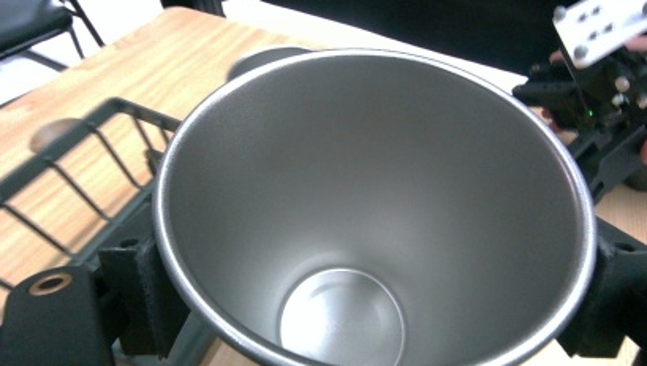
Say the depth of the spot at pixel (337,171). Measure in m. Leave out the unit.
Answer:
0.100
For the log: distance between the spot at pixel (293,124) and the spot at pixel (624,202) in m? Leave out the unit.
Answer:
0.309
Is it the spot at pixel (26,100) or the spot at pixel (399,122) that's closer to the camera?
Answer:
spot at pixel (399,122)
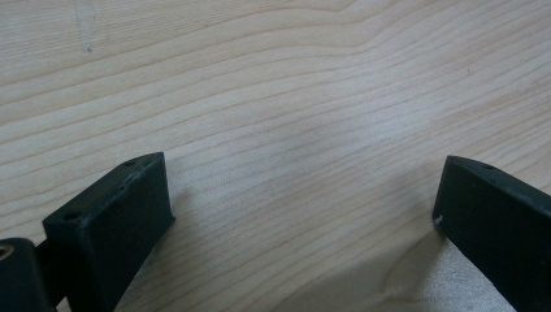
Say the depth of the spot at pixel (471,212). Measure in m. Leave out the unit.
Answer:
0.074
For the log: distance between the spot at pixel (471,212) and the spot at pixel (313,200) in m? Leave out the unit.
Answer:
0.046
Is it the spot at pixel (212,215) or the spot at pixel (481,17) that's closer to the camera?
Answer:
spot at pixel (212,215)
